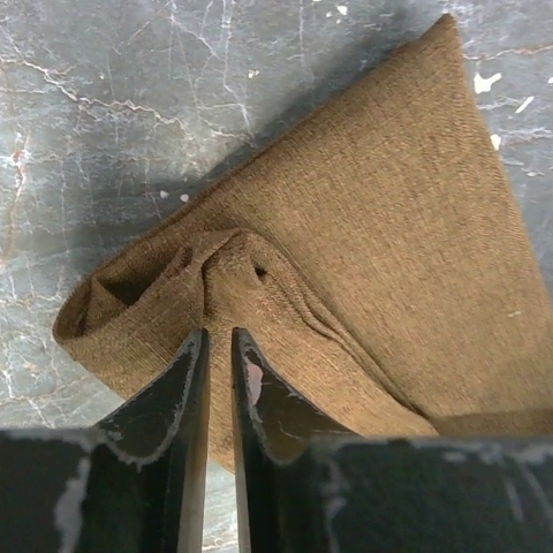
> Left or right of the gripper: the cloth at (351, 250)?
Right, that's it.
> What forward advance puts the fingertips level with the cloth (centimeters)?
4.5 centimeters in the pointing direction.
